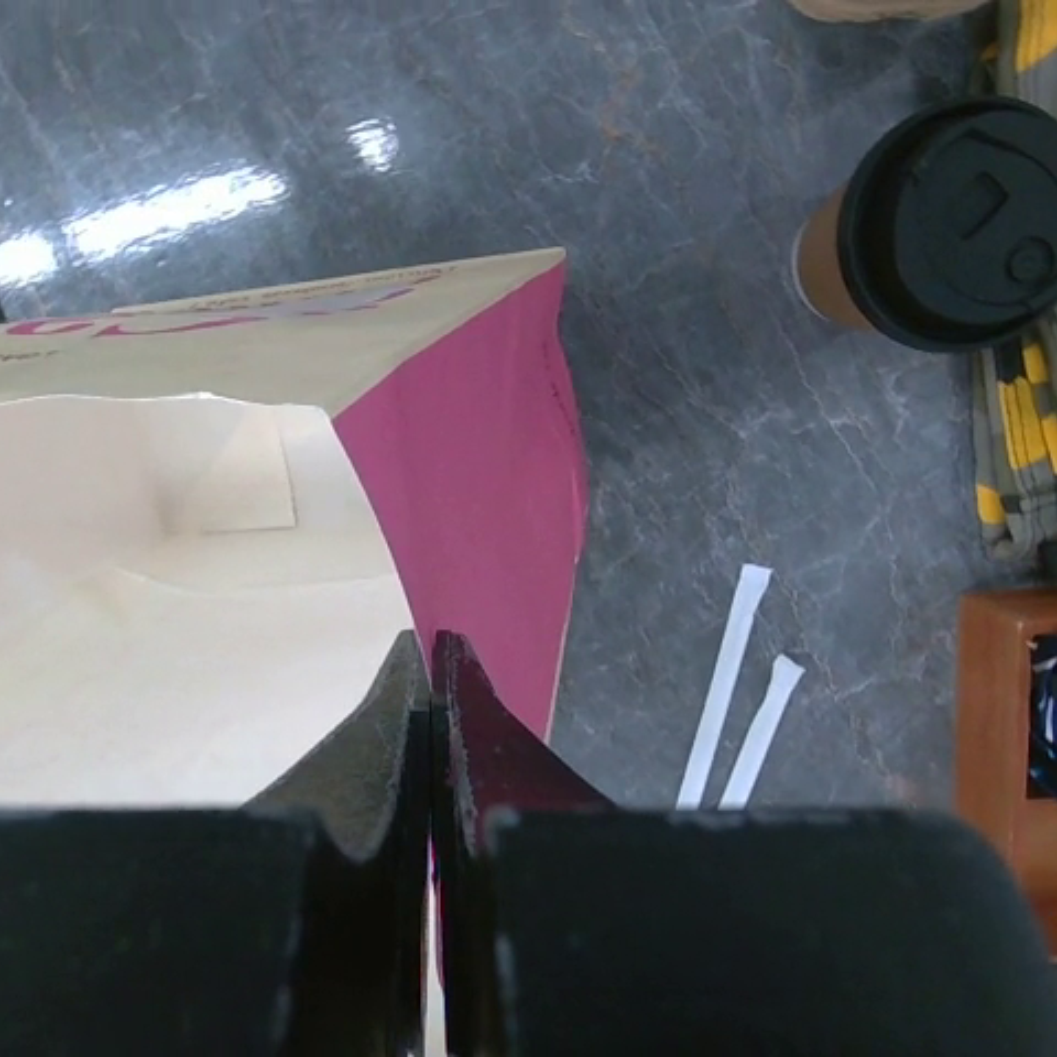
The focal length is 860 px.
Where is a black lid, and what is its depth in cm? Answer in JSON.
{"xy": [970, 208], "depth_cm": 29.9}
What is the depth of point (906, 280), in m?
0.301
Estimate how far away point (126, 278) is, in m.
0.406
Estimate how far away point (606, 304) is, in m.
0.405
